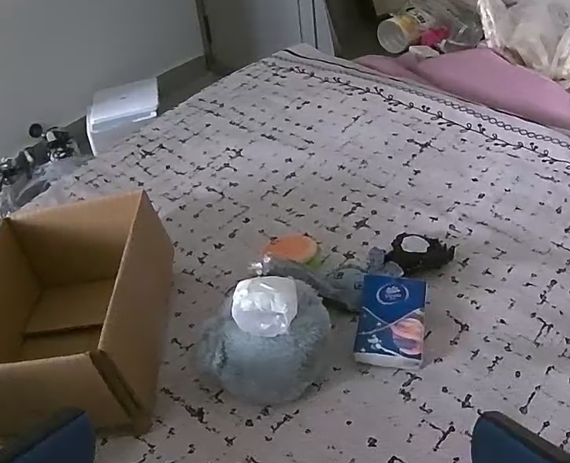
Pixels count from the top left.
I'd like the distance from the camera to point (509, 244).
51.8 cm
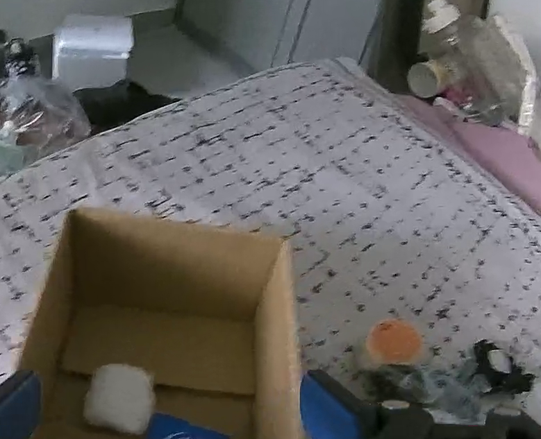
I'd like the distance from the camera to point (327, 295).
44.6 cm
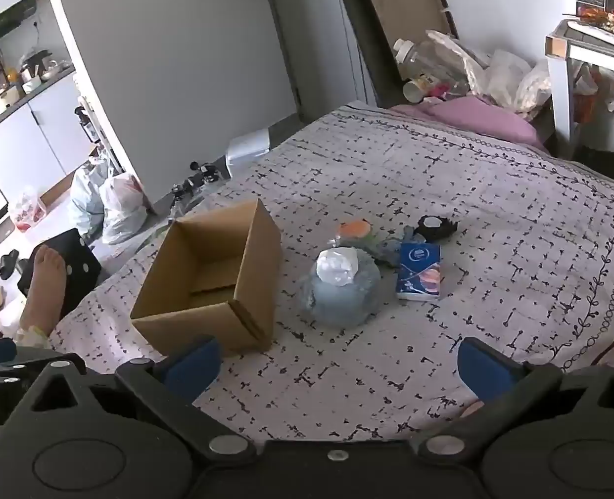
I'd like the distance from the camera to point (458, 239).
46.7 cm
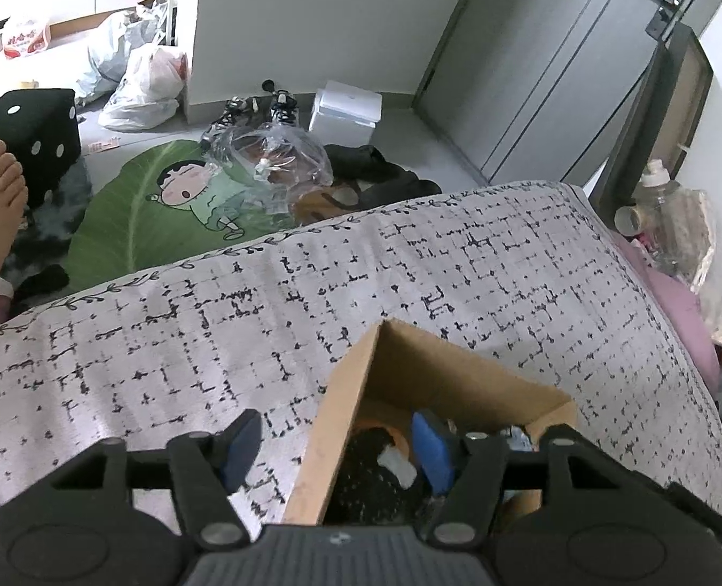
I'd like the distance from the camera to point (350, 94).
116.3 cm
